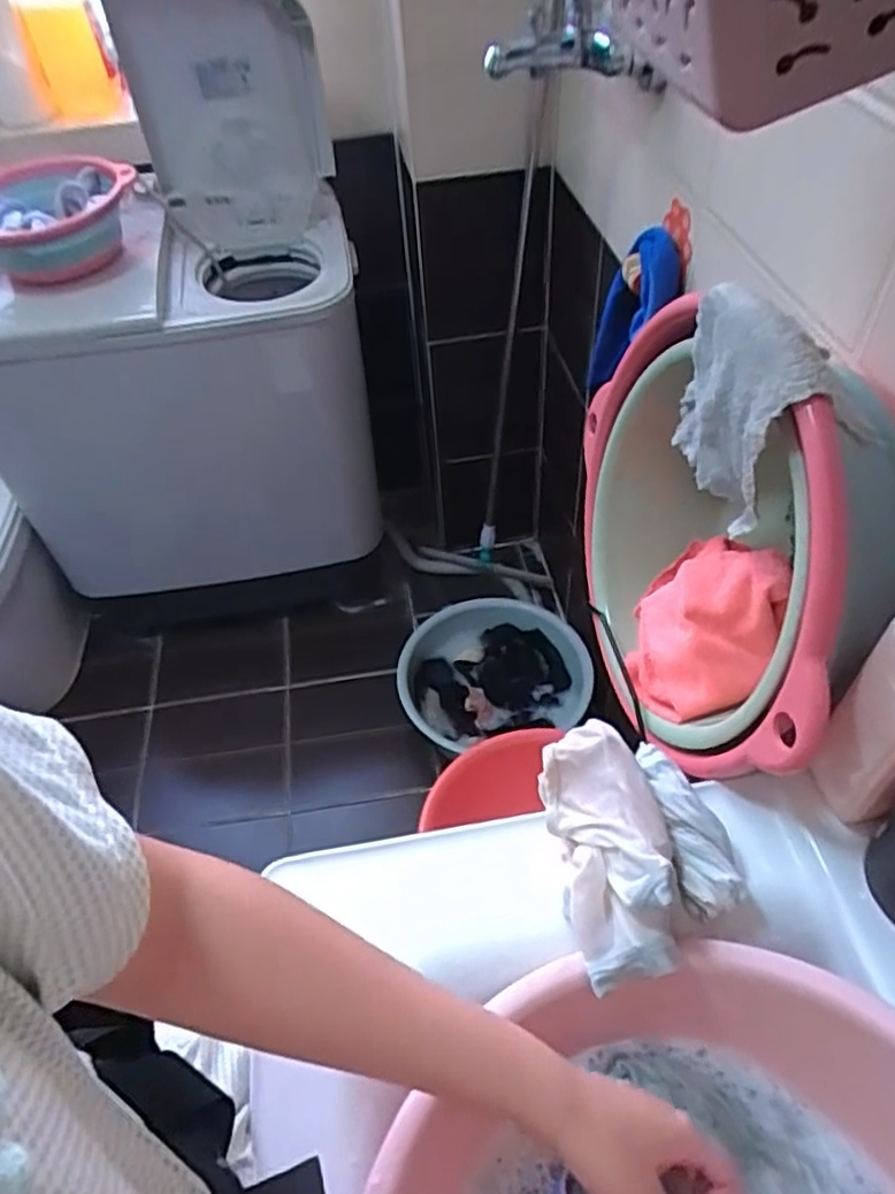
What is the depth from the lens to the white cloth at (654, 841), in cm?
48.4
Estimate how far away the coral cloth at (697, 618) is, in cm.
63.3
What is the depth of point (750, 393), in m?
0.481
